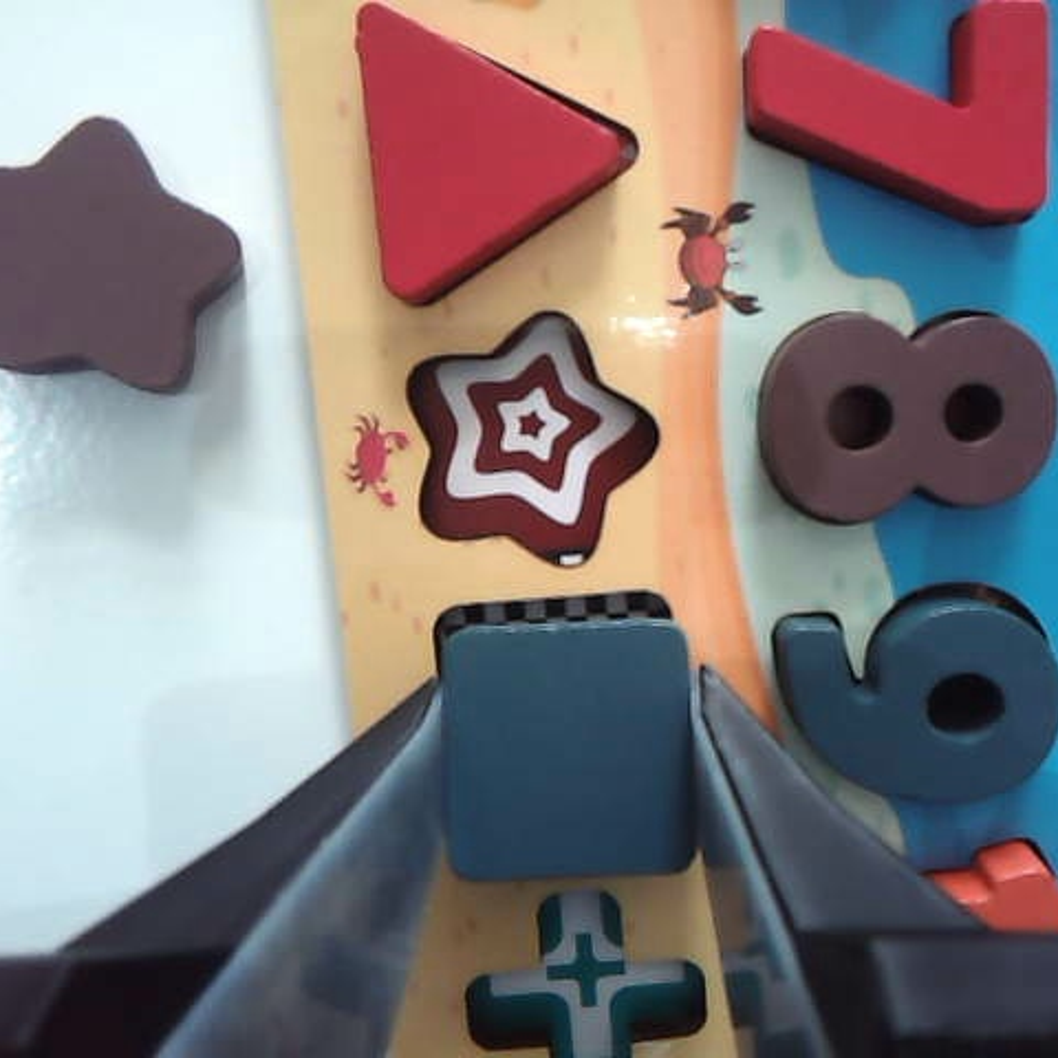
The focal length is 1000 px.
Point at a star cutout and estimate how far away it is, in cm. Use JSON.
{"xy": [538, 459], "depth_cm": 13.5}
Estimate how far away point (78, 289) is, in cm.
11.7
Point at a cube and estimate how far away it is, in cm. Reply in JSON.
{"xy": [569, 743], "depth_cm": 12.0}
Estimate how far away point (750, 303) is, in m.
0.129
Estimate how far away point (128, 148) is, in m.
0.117
